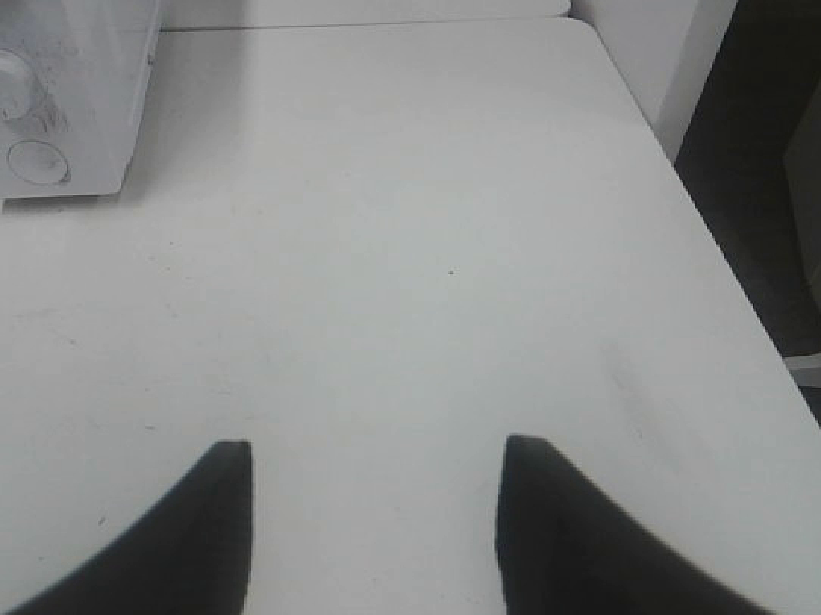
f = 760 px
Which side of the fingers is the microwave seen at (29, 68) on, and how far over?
From here, 190 mm to the left.

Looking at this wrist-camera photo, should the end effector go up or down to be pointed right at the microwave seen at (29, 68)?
Go up to aim at the microwave seen at (29, 68).

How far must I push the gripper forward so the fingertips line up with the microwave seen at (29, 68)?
Something like 357 mm.

